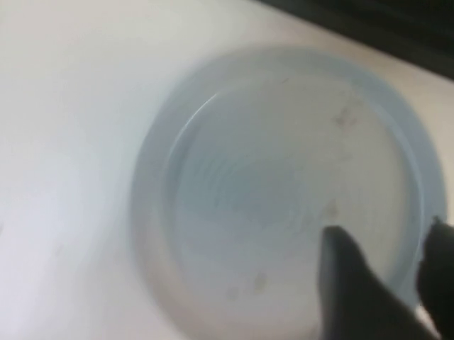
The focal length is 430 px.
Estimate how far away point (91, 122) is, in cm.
33.5
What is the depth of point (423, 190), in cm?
22.2
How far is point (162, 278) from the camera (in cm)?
27.9
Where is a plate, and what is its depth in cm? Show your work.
Position in the image: (284, 192)
Edge pixels: (131, 193), (445, 193)
Size in pixels = 445 − 131 = 314 px
Actual size ≈ 19.6 cm
Depth = focal length × actual size ÷ size in pixels = 430 × 19.6 ÷ 314 = 26.8 cm
